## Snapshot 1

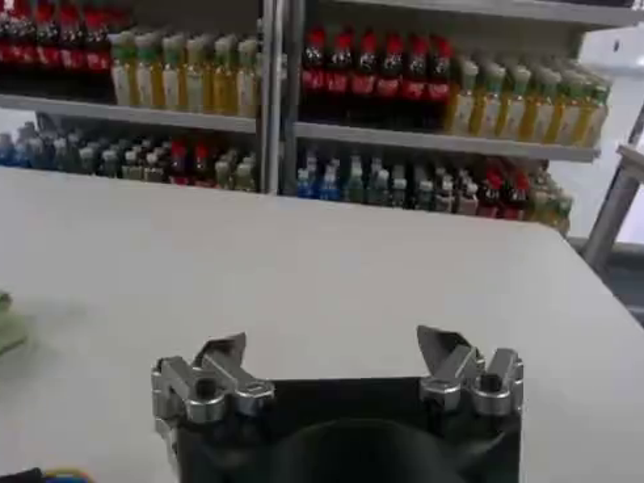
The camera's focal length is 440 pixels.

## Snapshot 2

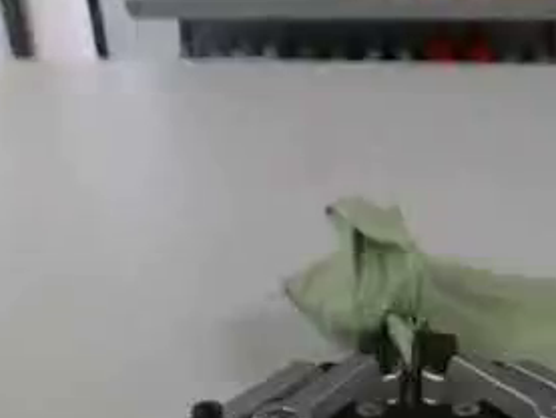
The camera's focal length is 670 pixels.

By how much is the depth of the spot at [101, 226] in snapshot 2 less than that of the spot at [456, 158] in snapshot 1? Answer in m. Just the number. 1.13
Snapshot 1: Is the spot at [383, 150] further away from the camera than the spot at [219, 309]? Yes
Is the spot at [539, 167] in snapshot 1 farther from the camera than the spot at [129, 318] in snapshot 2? Yes
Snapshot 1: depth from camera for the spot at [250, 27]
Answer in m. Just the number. 1.45
